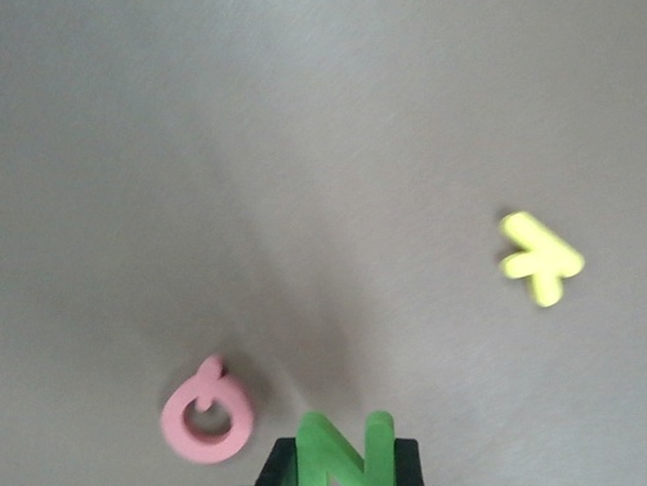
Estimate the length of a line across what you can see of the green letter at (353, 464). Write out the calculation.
Physical span ≈ 2.8 cm
Edges: (298, 466), (393, 464)
Span in the image = √((393 - 298)² + (466 - 464)²) = 95 px
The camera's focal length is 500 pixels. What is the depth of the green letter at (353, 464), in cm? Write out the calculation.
Distance = focal length × physical span / span in the image = 500 × 2.8 / 95 = 14.7 cm
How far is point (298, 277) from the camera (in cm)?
18.6
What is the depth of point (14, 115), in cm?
17.0
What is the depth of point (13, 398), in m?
0.183
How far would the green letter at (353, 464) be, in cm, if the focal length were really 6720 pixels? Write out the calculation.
Distance = focal length × physical span / span in the image = 6720 × 2.8 / 95 = 198.1 cm
